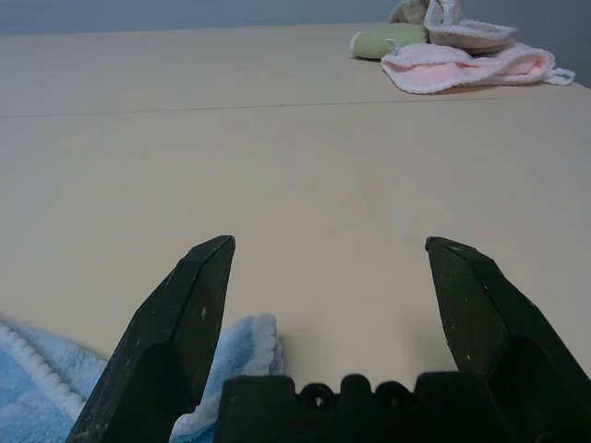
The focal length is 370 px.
Q1. Tell me the distance from the viewpoint to point 219,119.
A1. 0.411 m

Q2. distance from camera to point 588,290?
A2. 0.200 m

Q3. Quick sanity check: point 93,161 more than 0.1 m out from the camera? Return a boolean.
A3. True

Q4. Which would the camera see as farther away: point 320,119 or point 337,280?
A4. Point 320,119

Q5. Checking: how far is point 539,200 from point 219,119?
A5. 0.320 m

